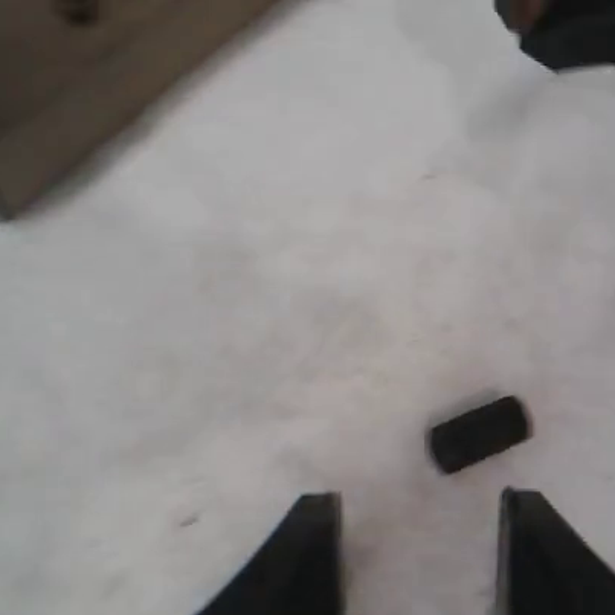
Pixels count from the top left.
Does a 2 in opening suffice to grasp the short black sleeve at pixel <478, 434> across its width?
yes
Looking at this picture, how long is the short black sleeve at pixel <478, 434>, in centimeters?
3.9
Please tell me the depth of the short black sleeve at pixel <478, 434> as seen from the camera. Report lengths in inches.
10.6
